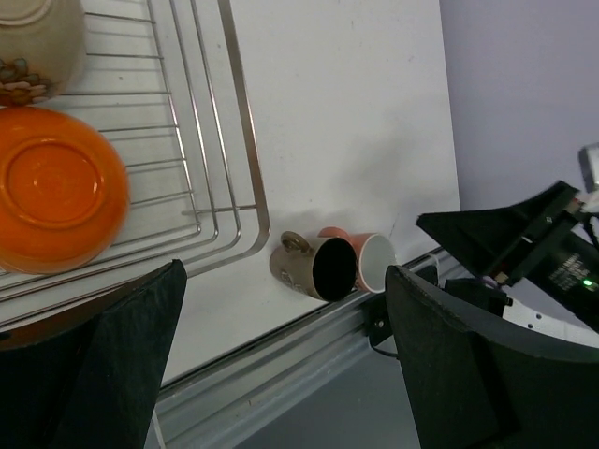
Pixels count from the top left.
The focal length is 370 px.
As far as I can tell, point [41, 146] is 21.8cm from the camera.
Measured in 3D, the distance from point [41, 146] to point [398, 15] is 57.4cm.
The range from the camera to point [295, 26] is 44.9cm.
In this image, the depth of point [398, 15] is roughly 59.3cm.
In the real scene, point [569, 431] and point [351, 52] are separated by 54.2cm, point to point.
In this image, the depth of point [569, 431] is roughly 5.3cm.
The estimated depth of point [299, 95] from the camera is 45.5cm.
The range from the camera to point [351, 52] is 51.7cm.
